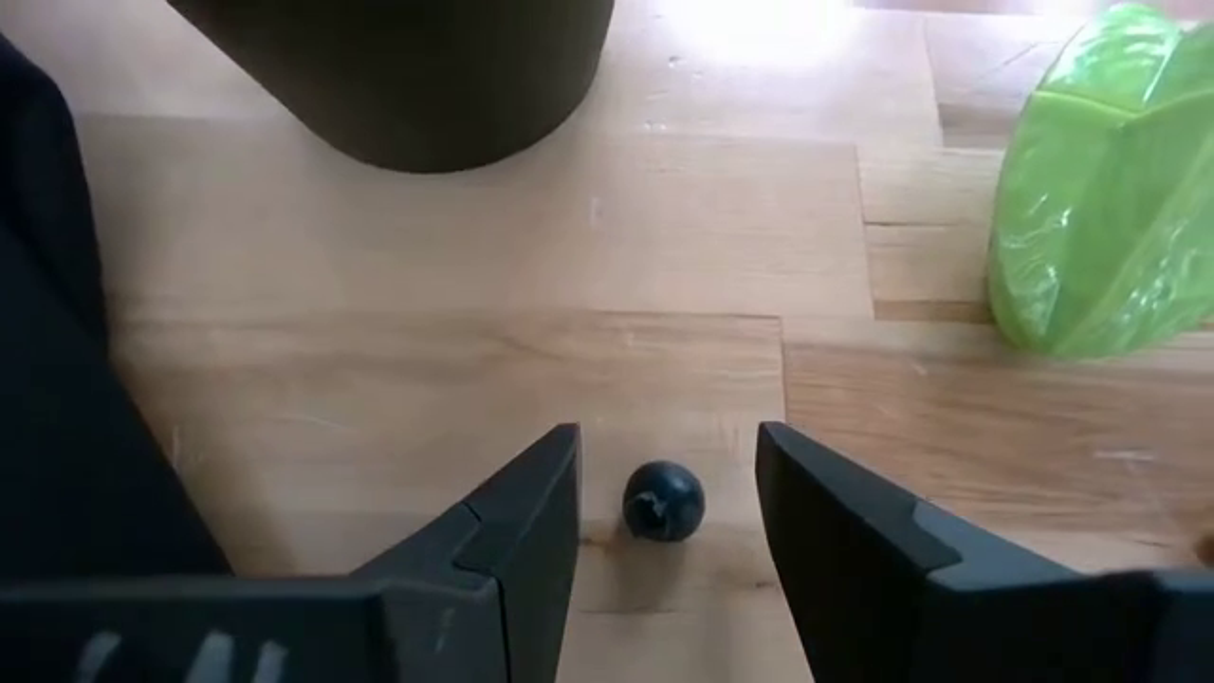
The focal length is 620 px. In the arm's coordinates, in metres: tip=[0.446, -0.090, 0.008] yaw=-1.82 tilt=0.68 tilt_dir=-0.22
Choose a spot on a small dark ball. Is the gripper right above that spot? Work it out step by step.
Small dark ball: at (664, 499)
Where the gripper would land: (674, 454)
Gap right in the picture ≈ -0.002 m
Gap up in the picture ≈ -0.009 m
Picture right, in the arm's axes = (cos(yaw), sin(yaw)) = (cos(-1.82), sin(-1.82)) = (-0.247, -0.969)
Picture up, in the arm's axes = (-sin(yaw), cos(yaw)) = (0.969, -0.247)
Move = gap right × picture right + gap up × picture up = -0.002 × (-0.247, -0.969) + (-0.009) × (0.969, -0.247) = (-0.008, 0.004) m
Goal = tip + move = (0.446, -0.090) + (-0.008, 0.004) = (0.438, -0.086) m
Length of the move = √((-0.008)² + 0.004²) = 0.009 m
Lined up (within 0.02 m)? 0.009 < 0.02, so yes
